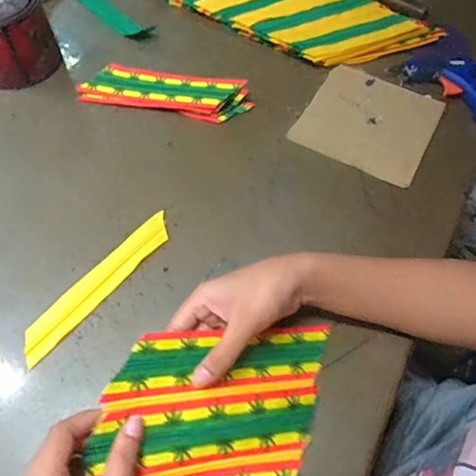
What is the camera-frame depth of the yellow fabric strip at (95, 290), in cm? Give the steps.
Edges: (23, 355), (165, 220)
Physical size across the line of sight ≈ 18.4 cm
Apparent size = √((165 - 23)² + (355 - 220)²) = 196 px
Focal length ≈ 470 px
Distance = focal length × physical size / apparent size = 470 × 18.4 / 196 = 44.1 cm
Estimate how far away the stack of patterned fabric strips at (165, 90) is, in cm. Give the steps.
Edges: (76, 85), (253, 106)
Physical size across the line of sight ≈ 21.6 cm
Apparent size = √((253 - 76)² + (106 - 85)²) = 178 px
Distance = focal length × physical size / apparent size = 470 × 21.6 / 178 = 57.0 cm
